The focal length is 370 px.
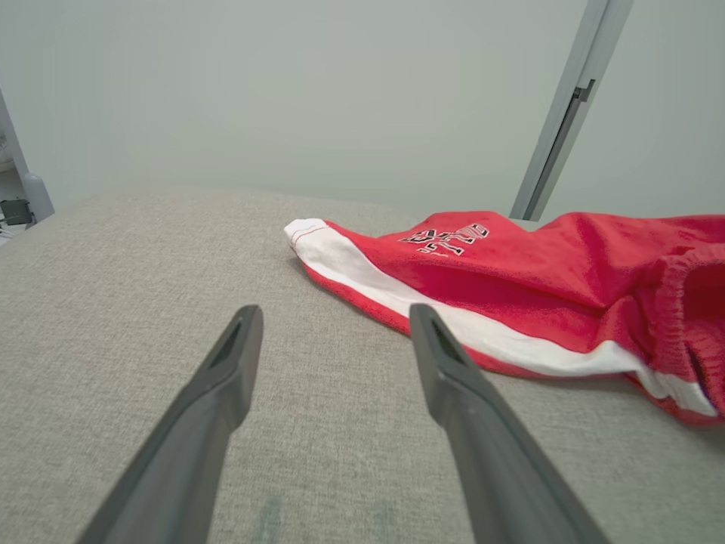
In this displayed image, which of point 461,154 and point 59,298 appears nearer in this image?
point 59,298

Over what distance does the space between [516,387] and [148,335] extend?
8.64 inches

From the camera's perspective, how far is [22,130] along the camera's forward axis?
66.4 centimetres

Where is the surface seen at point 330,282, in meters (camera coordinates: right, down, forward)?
(-0.023, 0.008, 0.261)

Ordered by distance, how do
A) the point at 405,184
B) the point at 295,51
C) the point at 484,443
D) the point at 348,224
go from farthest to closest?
the point at 405,184, the point at 295,51, the point at 348,224, the point at 484,443

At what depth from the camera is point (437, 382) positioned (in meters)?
0.080

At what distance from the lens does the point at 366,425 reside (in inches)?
7.21

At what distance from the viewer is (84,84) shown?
24.44 inches

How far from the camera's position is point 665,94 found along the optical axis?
0.629 m

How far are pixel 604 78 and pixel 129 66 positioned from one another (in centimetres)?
78.9

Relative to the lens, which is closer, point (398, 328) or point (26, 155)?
point (398, 328)

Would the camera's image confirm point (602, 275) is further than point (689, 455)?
Yes

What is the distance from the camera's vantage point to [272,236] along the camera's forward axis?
1.093ft

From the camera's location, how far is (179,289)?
10.03 inches

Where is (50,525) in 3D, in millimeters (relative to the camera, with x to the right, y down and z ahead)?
(-126, 103, 133)

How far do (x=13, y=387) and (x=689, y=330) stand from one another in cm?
35.7

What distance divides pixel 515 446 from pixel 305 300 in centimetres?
20.4

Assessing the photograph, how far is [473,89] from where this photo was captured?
62.8cm

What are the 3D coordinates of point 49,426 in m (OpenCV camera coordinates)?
(-0.152, 0.075, 0.164)

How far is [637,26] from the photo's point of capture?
58.1 cm

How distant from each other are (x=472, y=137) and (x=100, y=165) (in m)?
0.709

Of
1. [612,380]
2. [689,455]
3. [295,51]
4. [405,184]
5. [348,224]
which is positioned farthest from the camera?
[405,184]

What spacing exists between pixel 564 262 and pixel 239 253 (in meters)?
0.239
